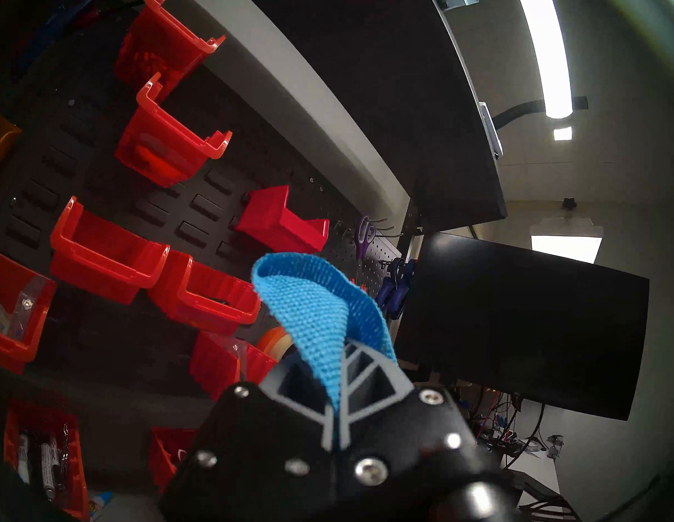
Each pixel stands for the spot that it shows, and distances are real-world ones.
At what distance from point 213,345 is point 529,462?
73.70 inches

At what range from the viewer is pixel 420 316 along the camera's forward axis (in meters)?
0.68

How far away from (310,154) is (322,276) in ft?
2.27

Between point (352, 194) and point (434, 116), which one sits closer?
point (434, 116)

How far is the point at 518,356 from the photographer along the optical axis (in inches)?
22.71

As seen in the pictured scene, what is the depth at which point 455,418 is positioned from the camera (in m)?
0.07

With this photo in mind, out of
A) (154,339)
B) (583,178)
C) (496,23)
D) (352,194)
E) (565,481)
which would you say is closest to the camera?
(154,339)

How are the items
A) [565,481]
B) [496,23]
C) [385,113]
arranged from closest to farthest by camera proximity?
[385,113] < [496,23] < [565,481]

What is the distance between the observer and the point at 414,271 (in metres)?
0.73

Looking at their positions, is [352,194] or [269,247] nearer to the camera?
[269,247]

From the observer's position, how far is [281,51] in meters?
0.64

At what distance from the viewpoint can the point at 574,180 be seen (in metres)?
1.93

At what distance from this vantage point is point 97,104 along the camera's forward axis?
0.29 meters

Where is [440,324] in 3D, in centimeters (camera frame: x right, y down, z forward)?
(26.0, 15.8, 66.0)

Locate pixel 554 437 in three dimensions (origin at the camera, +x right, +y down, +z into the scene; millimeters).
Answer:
(1448, 1171, 1436)

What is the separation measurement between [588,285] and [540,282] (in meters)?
0.12

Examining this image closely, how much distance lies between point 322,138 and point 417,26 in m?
0.42

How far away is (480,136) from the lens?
0.58 m

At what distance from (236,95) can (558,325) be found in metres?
0.84

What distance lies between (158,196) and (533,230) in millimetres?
1301

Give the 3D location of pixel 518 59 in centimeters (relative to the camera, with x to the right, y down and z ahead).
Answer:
(99.5, -111.1, 122.6)

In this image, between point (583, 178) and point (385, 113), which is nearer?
point (385, 113)

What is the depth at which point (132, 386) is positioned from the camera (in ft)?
1.18
